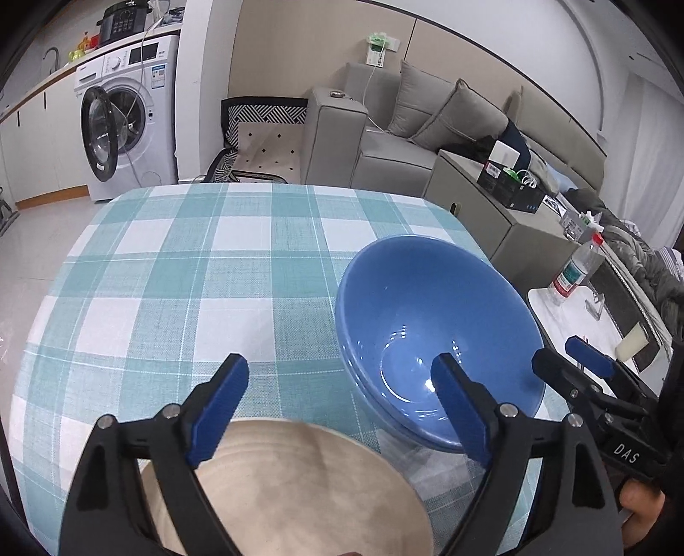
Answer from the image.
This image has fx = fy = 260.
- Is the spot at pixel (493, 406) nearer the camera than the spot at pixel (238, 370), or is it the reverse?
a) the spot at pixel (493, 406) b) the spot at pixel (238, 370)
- a
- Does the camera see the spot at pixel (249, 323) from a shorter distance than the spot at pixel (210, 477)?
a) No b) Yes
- a
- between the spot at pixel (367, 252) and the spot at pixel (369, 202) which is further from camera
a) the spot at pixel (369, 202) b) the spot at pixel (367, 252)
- a
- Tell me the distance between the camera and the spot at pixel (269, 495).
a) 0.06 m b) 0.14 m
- b
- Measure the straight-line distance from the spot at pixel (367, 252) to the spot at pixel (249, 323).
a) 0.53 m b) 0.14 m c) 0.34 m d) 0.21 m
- b
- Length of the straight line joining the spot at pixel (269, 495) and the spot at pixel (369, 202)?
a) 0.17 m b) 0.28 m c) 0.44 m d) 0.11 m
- c
